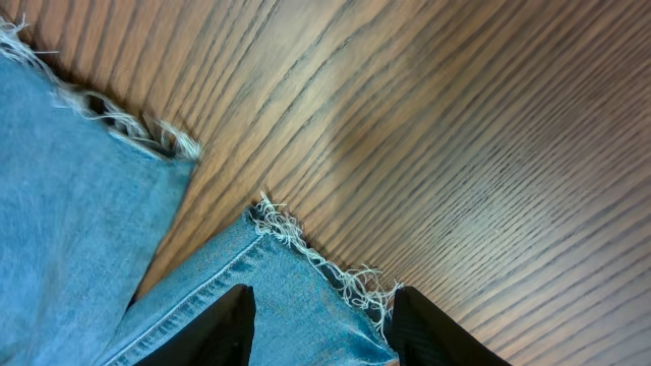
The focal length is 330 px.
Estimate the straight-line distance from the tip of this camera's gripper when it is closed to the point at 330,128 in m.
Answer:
0.087

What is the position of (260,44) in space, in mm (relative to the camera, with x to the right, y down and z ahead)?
(-28, -62, 148)

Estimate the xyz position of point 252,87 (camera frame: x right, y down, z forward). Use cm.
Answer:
(-3.3, -4.4, 15.6)

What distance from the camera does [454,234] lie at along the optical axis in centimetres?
16.9

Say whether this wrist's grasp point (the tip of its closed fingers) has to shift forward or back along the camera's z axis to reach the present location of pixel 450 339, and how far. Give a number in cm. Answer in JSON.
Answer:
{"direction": "back", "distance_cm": 3.3}

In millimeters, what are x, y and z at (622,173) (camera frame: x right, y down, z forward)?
(133, -4, 145)

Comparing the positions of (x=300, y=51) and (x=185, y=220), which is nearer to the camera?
(x=300, y=51)

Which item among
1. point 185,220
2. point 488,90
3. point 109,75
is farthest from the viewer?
point 185,220

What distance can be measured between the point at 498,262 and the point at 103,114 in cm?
22.2

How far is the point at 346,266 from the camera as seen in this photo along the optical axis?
18.8 cm

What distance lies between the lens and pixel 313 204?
17.5 cm

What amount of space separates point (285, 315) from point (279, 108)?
125 mm

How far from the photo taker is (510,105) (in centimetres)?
14.1

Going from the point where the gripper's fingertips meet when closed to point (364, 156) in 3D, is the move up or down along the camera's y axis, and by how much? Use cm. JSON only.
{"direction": "up", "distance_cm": 4.7}

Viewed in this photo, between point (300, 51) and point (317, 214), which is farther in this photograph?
point (317, 214)

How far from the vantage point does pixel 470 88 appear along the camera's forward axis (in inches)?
5.56

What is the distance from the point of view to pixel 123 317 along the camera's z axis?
0.744 ft

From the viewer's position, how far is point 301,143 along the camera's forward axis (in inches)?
6.41

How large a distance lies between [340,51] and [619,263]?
0.171m

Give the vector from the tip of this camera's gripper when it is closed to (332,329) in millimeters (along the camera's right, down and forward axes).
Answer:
(6, 56, 107)

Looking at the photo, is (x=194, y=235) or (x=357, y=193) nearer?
(x=357, y=193)

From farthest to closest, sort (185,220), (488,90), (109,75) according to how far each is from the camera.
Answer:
1. (185,220)
2. (109,75)
3. (488,90)

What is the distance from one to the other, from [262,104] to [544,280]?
17.1cm

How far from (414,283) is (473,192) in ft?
0.202

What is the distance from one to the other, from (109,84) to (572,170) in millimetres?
227

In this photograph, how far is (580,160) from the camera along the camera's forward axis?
145mm

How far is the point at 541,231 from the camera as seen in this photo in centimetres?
16.1
